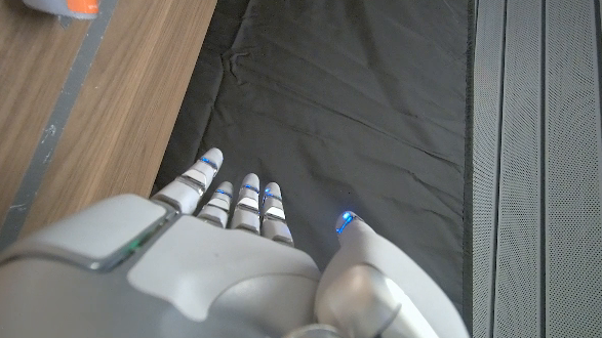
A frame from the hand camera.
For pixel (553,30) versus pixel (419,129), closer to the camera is pixel (419,129).
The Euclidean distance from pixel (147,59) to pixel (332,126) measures 42.9 cm.
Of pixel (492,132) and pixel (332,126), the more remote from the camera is pixel (492,132).
